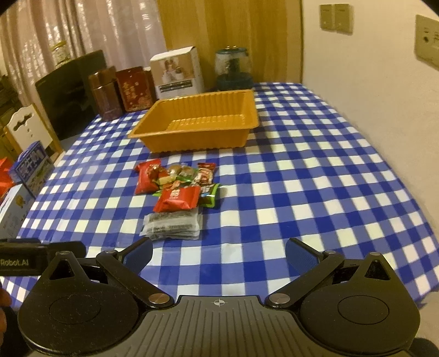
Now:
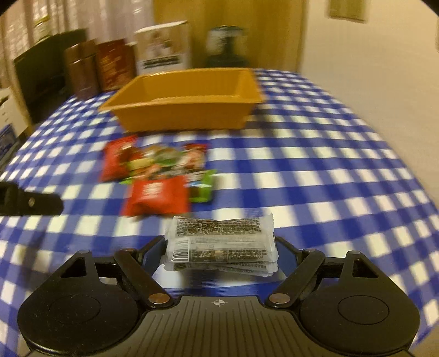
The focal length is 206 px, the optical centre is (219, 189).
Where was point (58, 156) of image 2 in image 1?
[96, 174]
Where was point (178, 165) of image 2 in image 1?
[194, 180]
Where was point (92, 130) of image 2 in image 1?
[122, 151]
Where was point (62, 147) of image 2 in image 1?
[97, 166]
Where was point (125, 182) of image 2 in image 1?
[157, 194]
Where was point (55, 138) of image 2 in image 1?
[89, 157]
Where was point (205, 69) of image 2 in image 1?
[213, 94]
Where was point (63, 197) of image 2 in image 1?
[105, 207]
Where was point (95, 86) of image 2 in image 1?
[119, 108]
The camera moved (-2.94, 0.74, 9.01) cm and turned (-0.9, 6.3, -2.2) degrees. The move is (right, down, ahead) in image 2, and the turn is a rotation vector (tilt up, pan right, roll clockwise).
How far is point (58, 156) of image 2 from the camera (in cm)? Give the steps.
Match in image 1: (96, 174)
Lens distortion: too large to triangulate
Depth by eye: about 30.5 cm
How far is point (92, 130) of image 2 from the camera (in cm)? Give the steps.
Match in image 1: (122, 151)
Lens distortion: too large to triangulate
Depth by eye: about 36.7 cm
